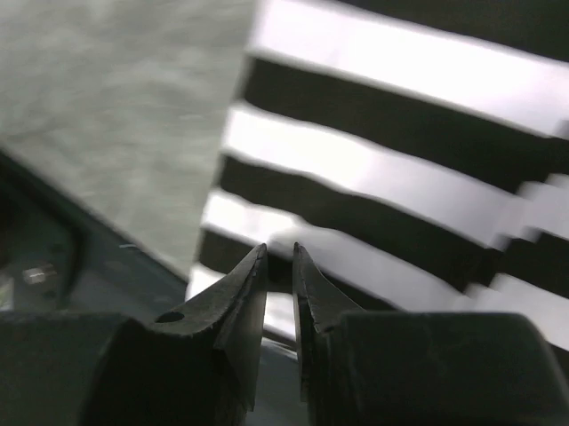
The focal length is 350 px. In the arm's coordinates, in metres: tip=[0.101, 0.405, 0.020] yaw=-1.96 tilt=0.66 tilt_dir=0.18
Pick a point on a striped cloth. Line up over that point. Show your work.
Striped cloth: pixel (394, 142)
Spot straight below the gripper: (285, 248)
Gap right in the picture ≈ 0.043 m
Gap up in the picture ≈ 0.049 m
Picture right, in the arm's axes = (cos(yaw), sin(yaw)) = (cos(-1.96), sin(-1.96)) = (-0.379, -0.925)
Picture up, in the arm's axes = (-sin(yaw), cos(yaw)) = (0.925, -0.379)
Move = gap right × picture right + gap up × picture up = 0.043 × (-0.379, -0.925) + 0.049 × (0.925, -0.379) = (0.029, -0.058) m
New position = tip + move = (0.101, 0.405) + (0.029, -0.058) = (0.130, 0.347) m
Length of the move = √(0.029² + (-0.058)²) = 0.065 m
Already lined up (within 0.02 m)? 0.065 ≥ 0.02, so no
